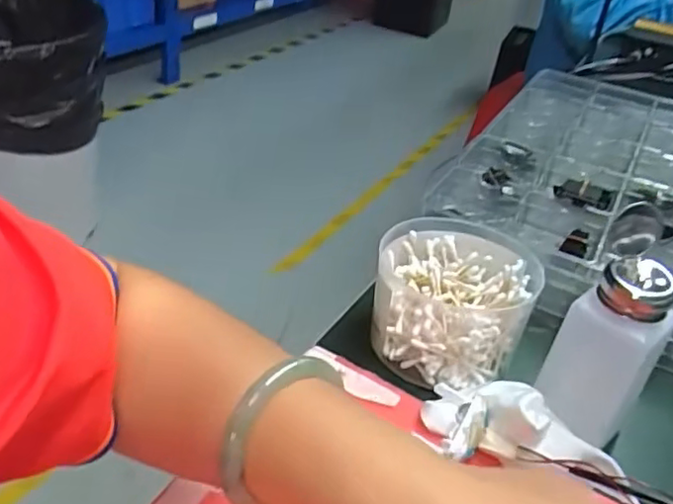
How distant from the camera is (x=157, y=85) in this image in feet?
7.54

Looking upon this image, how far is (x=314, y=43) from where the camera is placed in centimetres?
281.2

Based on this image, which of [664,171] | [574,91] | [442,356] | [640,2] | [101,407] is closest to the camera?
[101,407]

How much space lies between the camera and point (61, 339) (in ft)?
0.74

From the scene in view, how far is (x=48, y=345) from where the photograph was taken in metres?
0.22

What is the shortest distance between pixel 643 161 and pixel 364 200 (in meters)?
1.27

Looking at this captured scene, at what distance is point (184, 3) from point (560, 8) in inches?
59.57

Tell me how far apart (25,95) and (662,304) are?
1.32 meters

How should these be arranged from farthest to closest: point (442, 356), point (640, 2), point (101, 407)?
point (640, 2) > point (442, 356) > point (101, 407)

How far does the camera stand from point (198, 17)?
2274 millimetres

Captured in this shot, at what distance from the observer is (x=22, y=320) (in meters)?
0.20

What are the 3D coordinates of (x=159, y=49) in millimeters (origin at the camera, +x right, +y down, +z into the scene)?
(-607, -696, 2163)

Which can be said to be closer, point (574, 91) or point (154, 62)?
point (574, 91)

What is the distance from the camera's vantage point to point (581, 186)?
2.001ft

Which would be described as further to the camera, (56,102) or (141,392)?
(56,102)

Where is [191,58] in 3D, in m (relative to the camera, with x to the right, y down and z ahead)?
(-0.543, -0.724, 2.354)

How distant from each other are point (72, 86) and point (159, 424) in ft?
3.96

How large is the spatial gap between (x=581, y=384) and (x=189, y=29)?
2210mm

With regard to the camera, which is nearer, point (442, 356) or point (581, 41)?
point (442, 356)

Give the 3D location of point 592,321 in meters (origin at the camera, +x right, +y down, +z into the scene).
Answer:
(0.154, 0.042, 0.378)

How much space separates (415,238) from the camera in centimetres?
48.8

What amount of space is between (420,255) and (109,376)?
11.41 inches

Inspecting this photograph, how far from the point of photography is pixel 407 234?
1.595 feet
